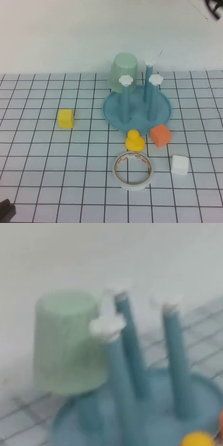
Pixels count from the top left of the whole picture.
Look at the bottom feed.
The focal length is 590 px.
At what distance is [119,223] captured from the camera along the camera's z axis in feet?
2.52

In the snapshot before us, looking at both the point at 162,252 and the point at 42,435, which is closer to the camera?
the point at 42,435

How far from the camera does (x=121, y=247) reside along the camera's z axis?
30.67 inches

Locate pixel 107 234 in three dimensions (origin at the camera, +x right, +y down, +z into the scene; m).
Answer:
(-0.004, -0.128, 0.761)

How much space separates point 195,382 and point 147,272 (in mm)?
198

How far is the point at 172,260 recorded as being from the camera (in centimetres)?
83.9

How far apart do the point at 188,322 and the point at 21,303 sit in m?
0.26

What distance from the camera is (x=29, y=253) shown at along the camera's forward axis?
706 mm

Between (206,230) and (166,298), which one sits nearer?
(166,298)

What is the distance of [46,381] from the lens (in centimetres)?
59.2

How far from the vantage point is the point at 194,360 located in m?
0.75

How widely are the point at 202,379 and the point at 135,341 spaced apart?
0.10 metres

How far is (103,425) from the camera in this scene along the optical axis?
638 millimetres

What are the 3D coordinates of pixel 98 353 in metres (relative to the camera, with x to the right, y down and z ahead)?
(-0.013, 0.019, 0.575)

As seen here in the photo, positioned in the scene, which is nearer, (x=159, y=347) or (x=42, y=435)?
(x=42, y=435)

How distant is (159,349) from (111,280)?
0.369 feet

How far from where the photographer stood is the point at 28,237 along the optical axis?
2.298 feet
